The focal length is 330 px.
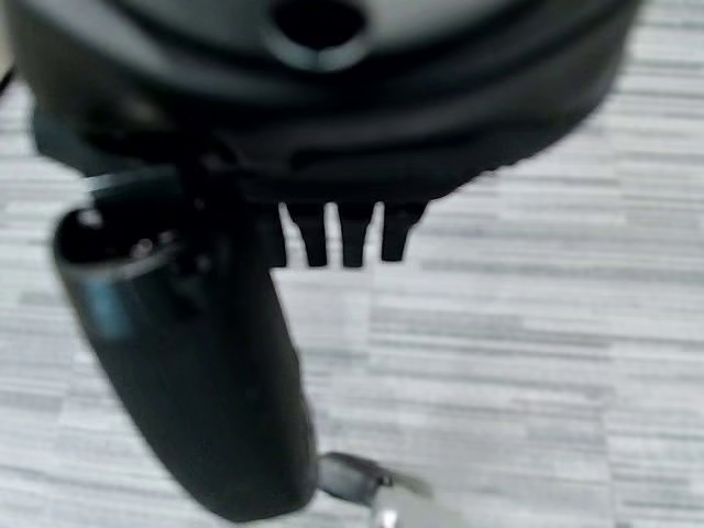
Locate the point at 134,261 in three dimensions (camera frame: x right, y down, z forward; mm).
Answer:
(-43, -3, 66)

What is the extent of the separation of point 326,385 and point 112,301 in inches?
22.28

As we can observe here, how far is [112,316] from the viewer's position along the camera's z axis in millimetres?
66

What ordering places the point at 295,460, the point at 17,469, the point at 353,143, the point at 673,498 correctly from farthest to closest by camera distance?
the point at 17,469
the point at 673,498
the point at 295,460
the point at 353,143

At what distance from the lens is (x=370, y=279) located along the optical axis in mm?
643

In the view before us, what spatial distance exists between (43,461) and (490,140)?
0.915 meters

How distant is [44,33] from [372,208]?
0.281ft

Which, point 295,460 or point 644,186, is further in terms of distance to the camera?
point 644,186

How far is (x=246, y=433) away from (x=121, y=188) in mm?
66

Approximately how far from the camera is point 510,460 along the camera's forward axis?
0.534 meters

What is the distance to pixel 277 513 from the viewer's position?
0.119 m

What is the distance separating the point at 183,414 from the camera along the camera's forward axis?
0.260 feet

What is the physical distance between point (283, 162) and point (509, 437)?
24.57 inches

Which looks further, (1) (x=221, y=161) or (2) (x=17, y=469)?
(2) (x=17, y=469)

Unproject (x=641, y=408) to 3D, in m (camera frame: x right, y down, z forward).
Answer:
(0.478, 0.219, 0.540)

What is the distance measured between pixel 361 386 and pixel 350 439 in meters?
0.088

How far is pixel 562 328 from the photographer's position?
1.923ft

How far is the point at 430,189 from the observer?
73mm

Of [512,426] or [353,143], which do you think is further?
[512,426]

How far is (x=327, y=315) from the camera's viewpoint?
2.082ft

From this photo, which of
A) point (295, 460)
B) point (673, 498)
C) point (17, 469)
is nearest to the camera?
point (295, 460)

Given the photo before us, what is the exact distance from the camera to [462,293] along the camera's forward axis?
618 millimetres

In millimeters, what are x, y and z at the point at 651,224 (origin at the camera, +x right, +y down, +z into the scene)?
(569, -95, 624)
